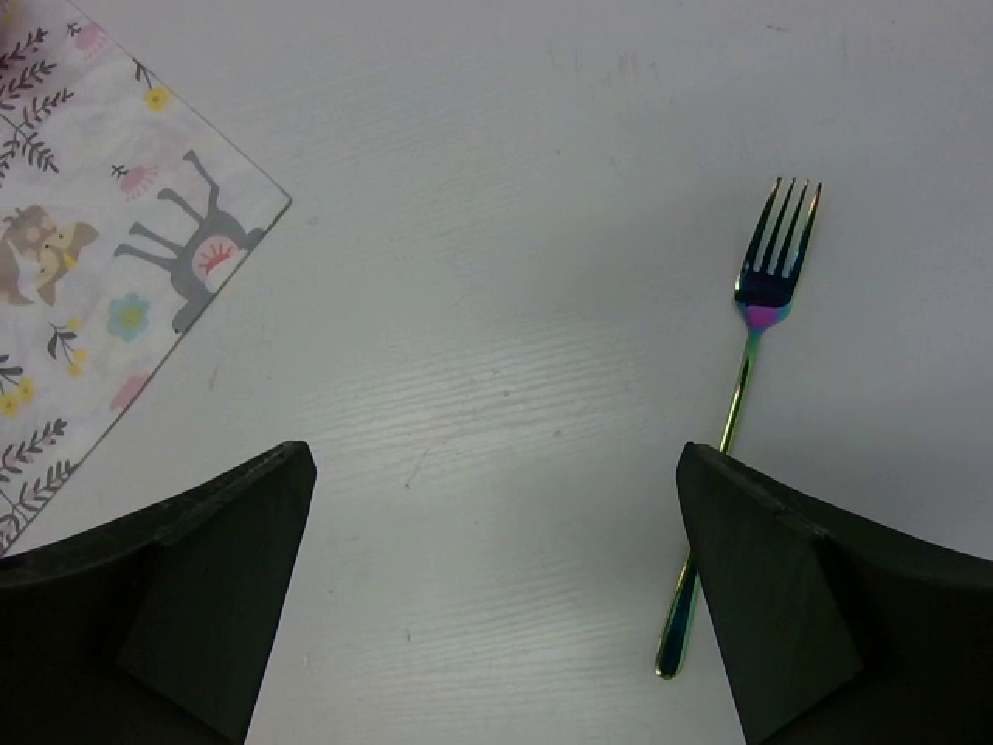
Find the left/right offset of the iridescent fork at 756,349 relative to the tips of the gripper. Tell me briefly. From here, 4.4 inches to the right.
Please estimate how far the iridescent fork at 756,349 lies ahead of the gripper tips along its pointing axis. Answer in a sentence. It's 3.7 inches.
